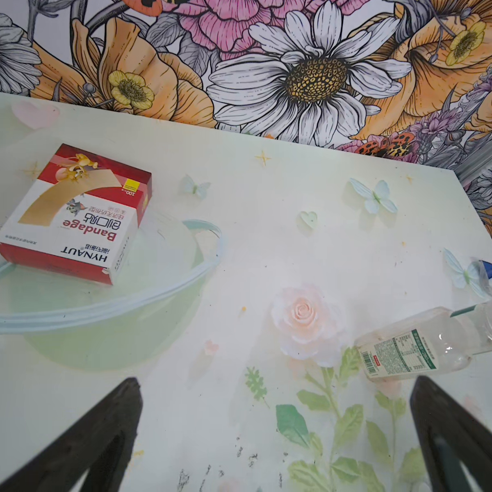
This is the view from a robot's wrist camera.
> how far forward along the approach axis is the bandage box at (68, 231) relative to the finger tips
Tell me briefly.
19.7 cm along the approach axis.
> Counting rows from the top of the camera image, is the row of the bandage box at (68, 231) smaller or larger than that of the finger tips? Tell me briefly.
The row number is smaller for the bandage box at (68, 231).
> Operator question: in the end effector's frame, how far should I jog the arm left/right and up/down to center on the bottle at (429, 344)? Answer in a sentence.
The alignment correction needed for the bottle at (429, 344) in gripper coordinates is 15.9 cm to the right and 13.9 cm down.
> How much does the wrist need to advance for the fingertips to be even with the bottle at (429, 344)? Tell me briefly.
Estimated 15.2 cm.
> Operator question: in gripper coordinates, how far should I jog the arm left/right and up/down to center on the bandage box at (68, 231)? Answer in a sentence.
Move 21.9 cm to the left and 3.6 cm down.
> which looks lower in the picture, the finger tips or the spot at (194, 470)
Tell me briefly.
The spot at (194, 470) is lower in the picture.
